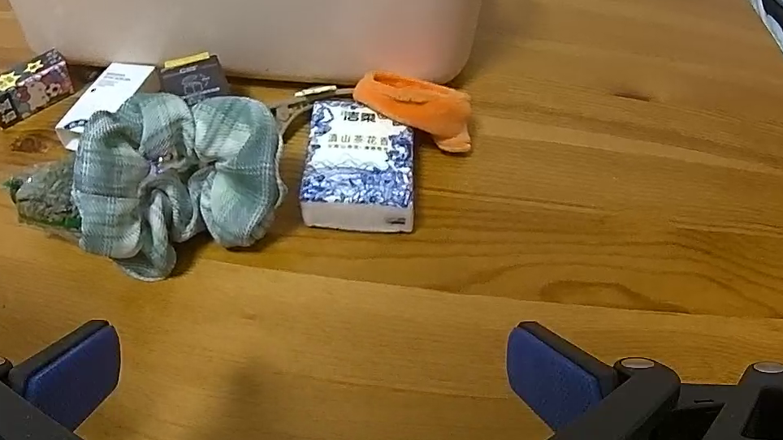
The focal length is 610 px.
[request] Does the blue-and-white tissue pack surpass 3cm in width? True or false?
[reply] True.
